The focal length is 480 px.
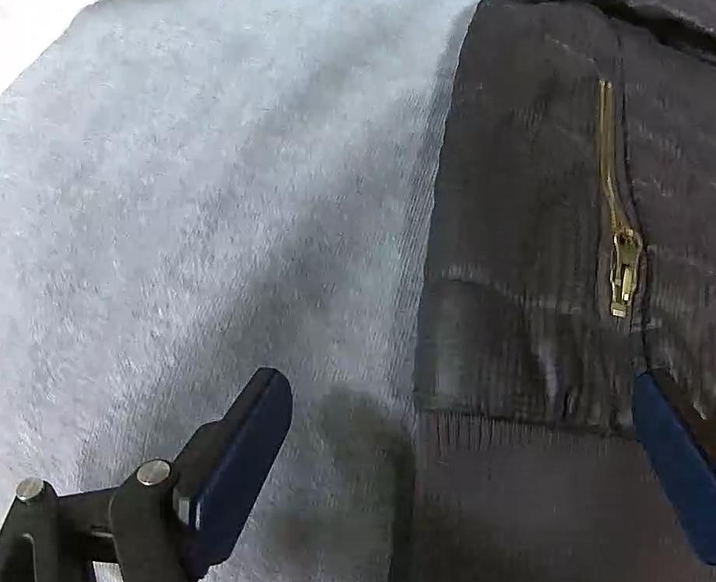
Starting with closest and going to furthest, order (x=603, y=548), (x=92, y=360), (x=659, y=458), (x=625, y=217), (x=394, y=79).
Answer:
(x=659, y=458) → (x=603, y=548) → (x=92, y=360) → (x=625, y=217) → (x=394, y=79)

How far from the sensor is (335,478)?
12.8cm

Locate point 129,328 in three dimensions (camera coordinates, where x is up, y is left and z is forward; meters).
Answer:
(-0.013, 0.073, 0.140)

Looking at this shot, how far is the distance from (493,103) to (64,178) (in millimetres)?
177

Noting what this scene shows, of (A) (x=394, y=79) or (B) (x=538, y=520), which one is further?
(A) (x=394, y=79)

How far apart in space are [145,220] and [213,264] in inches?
1.31

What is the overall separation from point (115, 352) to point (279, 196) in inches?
3.09

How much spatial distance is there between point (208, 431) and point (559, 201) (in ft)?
0.450

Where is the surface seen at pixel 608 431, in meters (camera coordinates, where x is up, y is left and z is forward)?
(-0.045, -0.074, 0.127)

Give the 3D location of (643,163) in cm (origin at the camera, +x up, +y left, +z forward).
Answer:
(5.5, -12.3, 17.7)

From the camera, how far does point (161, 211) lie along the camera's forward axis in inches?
6.33

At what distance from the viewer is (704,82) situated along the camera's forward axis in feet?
0.733

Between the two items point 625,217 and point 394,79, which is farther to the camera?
point 394,79

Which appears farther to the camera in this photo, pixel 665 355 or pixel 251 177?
pixel 251 177

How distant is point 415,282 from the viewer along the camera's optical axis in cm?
15.9

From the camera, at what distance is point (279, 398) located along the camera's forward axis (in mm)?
111

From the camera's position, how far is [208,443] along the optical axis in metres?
0.088

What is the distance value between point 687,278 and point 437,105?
0.129 m

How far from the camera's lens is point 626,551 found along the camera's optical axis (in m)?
0.111

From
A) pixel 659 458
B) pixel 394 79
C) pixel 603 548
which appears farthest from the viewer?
pixel 394 79

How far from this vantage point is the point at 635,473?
0.401 feet

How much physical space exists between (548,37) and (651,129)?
7.1cm

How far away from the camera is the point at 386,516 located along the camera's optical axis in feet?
0.407
